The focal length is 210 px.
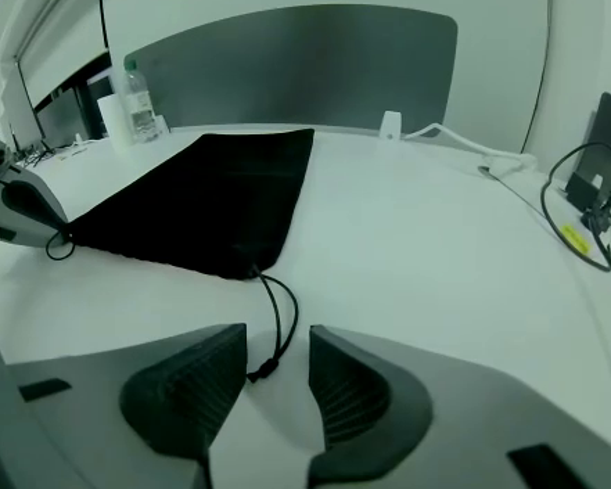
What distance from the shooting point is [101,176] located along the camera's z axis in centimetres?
28.8

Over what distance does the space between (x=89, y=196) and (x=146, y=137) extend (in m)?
0.294

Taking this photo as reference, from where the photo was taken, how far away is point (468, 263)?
0.156 metres

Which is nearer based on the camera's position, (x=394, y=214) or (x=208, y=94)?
(x=394, y=214)

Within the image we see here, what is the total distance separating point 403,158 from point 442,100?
167 mm

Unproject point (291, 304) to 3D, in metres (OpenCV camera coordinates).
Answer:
(-0.008, 0.038, 0.130)

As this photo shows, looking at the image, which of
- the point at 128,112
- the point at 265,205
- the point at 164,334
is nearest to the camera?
the point at 164,334

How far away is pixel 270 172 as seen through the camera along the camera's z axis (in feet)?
0.821

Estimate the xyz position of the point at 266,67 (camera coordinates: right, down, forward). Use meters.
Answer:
(-0.071, -0.362, 0.336)

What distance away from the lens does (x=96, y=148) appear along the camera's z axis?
0.464 meters

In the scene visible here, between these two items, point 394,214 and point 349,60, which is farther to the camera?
point 349,60

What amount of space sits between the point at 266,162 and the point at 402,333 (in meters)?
0.255

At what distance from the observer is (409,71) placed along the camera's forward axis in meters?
0.295

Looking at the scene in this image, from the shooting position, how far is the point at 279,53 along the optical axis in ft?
1.028

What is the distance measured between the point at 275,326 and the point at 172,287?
3.17 inches

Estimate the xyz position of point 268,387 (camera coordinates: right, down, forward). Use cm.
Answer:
(-1.7, 7.2, 9.5)

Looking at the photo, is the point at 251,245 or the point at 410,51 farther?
the point at 410,51

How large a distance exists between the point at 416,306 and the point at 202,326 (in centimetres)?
13.5

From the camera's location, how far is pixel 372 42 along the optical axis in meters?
0.273

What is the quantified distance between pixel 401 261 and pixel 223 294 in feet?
0.434

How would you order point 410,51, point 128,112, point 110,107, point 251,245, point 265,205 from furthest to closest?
point 128,112 > point 110,107 > point 410,51 > point 265,205 > point 251,245

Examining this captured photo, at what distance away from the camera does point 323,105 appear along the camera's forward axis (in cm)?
37.7

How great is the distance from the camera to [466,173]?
289 mm
